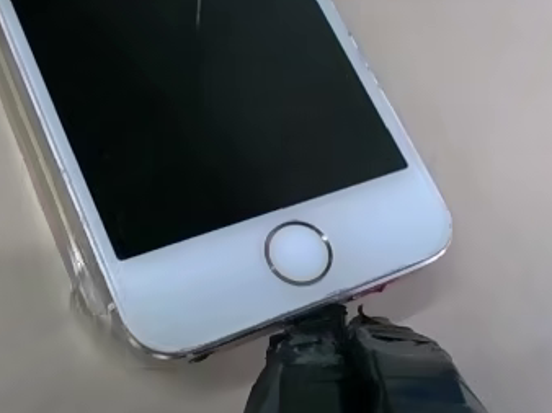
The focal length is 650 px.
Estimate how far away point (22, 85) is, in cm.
9.9
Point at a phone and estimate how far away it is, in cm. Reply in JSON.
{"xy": [234, 230], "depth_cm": 10.0}
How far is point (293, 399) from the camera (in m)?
0.070
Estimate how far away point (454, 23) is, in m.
0.141
